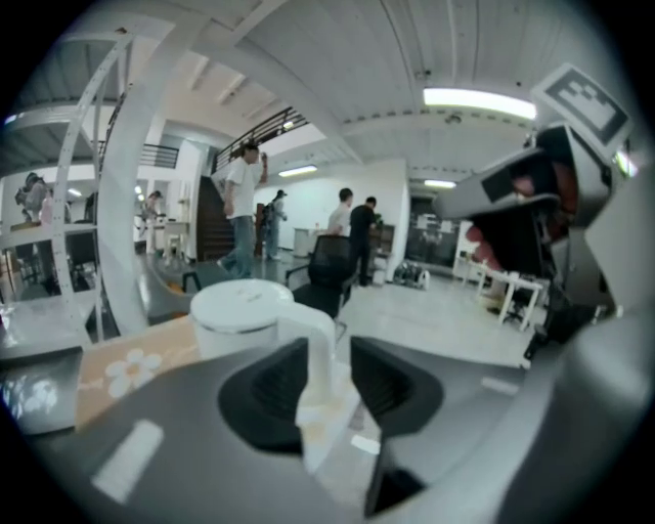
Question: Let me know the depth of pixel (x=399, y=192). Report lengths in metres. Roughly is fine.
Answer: Approx. 2.90 m

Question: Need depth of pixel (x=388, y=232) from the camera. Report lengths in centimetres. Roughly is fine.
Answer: Approx. 304 cm

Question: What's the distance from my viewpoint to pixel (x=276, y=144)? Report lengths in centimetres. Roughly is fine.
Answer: Approx. 275 cm

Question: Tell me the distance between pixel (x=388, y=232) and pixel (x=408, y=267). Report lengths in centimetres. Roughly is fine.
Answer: Approx. 117 cm

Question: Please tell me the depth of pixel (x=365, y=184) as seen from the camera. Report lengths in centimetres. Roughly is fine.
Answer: Approx. 319 cm

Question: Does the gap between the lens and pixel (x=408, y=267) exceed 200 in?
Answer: No

